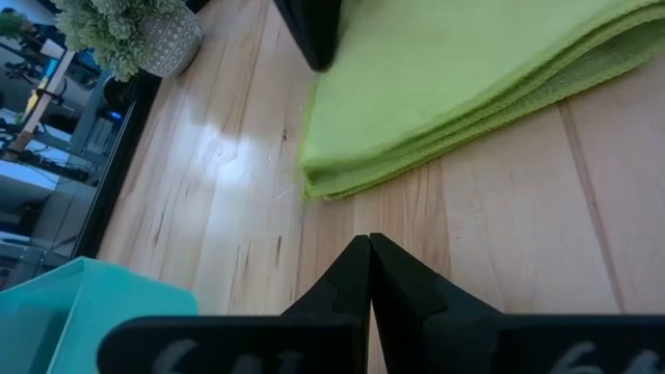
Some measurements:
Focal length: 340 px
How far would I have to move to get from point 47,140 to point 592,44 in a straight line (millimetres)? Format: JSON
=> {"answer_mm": 3554}
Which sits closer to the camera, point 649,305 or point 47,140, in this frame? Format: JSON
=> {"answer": "point 649,305"}
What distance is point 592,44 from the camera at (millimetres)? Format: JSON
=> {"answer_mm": 108}
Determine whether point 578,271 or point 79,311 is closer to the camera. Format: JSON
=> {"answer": "point 578,271"}
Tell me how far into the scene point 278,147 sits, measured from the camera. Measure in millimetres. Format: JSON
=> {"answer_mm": 220}
